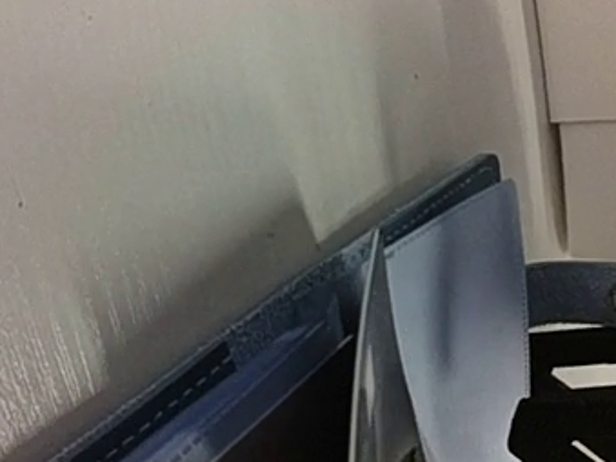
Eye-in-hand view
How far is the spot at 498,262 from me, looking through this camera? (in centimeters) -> 15.6 centimetres
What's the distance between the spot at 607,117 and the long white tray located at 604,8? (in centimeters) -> 4.1 centimetres
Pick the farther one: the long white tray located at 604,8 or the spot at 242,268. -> The long white tray located at 604,8
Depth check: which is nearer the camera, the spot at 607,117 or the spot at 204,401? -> The spot at 204,401
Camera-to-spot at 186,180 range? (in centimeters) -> 9.6 centimetres
